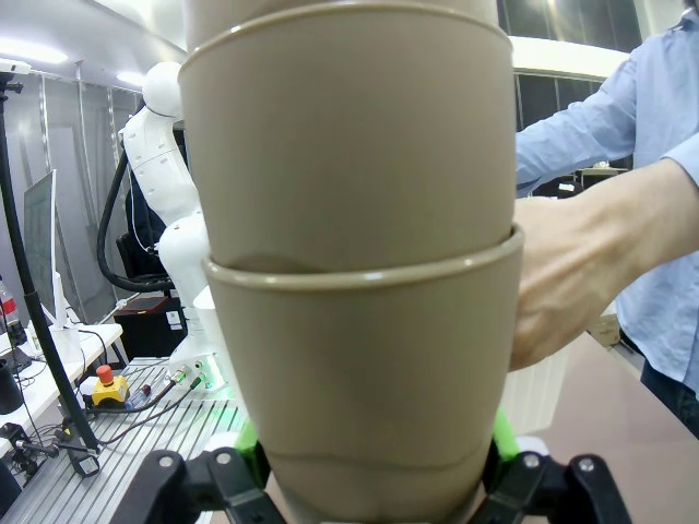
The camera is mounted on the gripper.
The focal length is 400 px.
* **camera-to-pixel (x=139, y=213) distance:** 2.55m.
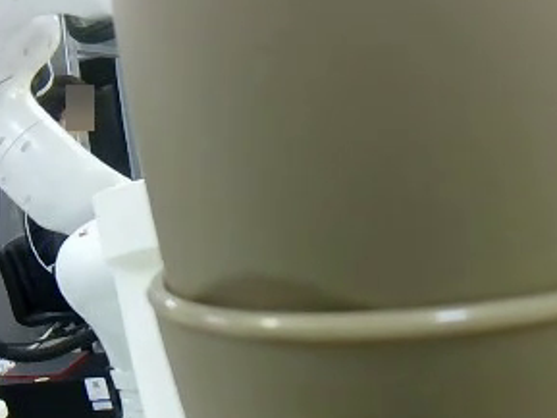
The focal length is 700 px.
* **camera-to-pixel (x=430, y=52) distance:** 0.06m.
